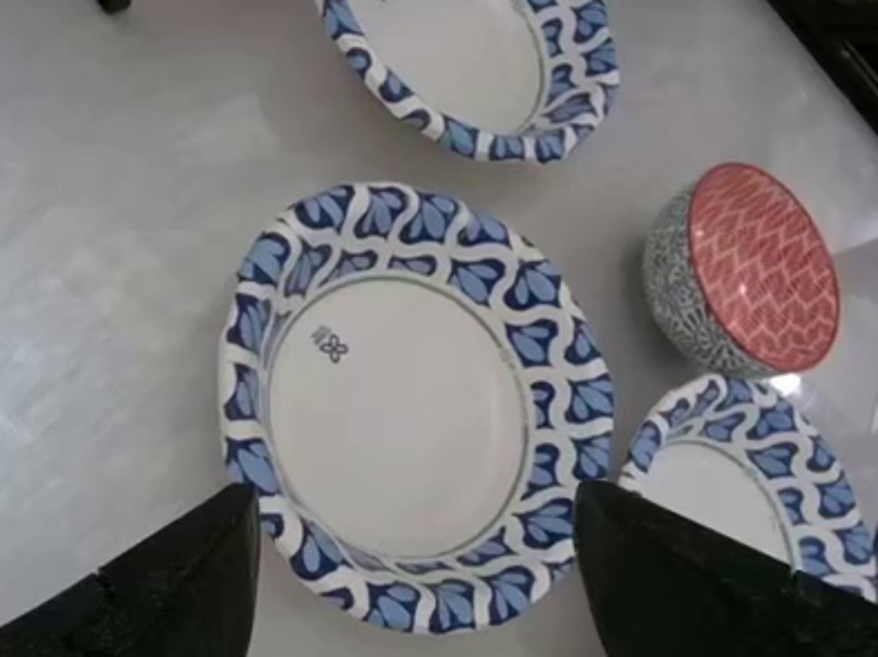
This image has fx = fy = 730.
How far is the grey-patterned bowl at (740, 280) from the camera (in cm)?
38.3
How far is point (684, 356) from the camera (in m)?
0.40
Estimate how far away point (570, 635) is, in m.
0.35
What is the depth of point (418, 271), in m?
0.34
